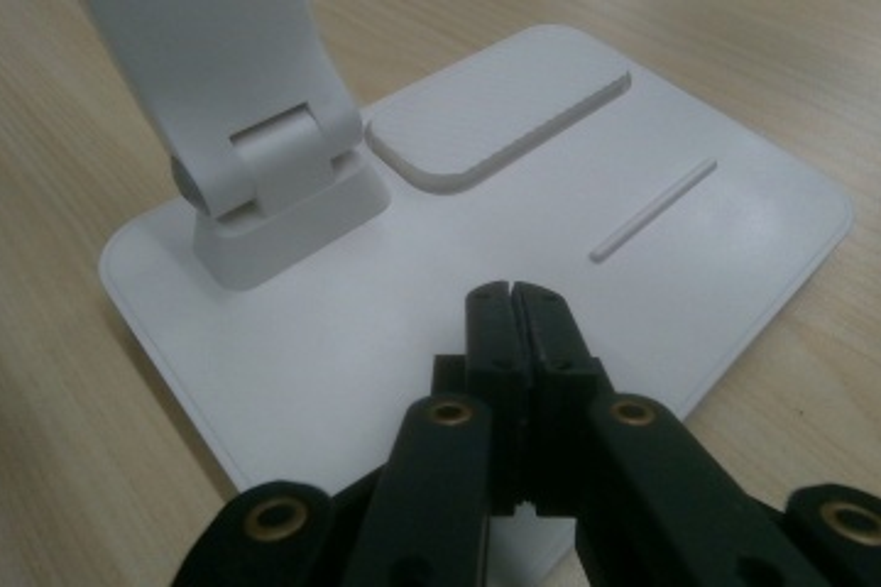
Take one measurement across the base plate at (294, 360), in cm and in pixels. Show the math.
Real size ~ 17.9 cm
Opposite edges: (169, 386), (832, 184)
Size in the image = sqrt((832 - 169)**2 + (386 - 184)**2) = 693 px
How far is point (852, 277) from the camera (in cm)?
15.0
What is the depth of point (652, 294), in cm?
12.8
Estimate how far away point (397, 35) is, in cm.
22.1
